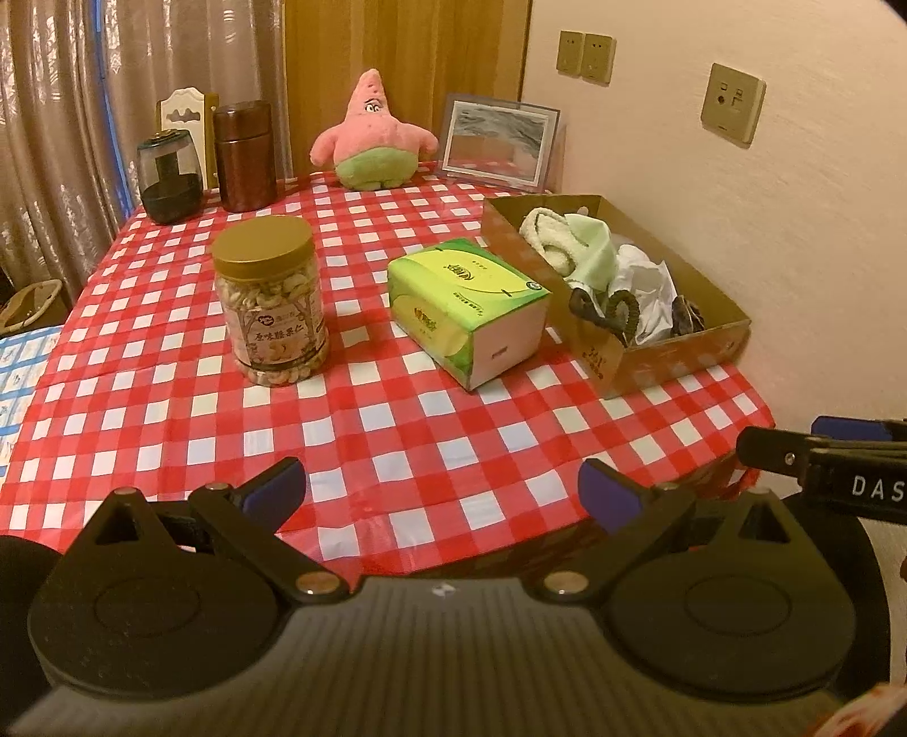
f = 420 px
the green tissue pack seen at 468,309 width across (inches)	5.7
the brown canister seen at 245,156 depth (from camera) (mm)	606
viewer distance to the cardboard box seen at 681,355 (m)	0.377
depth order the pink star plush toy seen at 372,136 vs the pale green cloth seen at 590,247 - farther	pink star plush toy
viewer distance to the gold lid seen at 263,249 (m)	0.314
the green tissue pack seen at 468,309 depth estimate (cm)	34.0
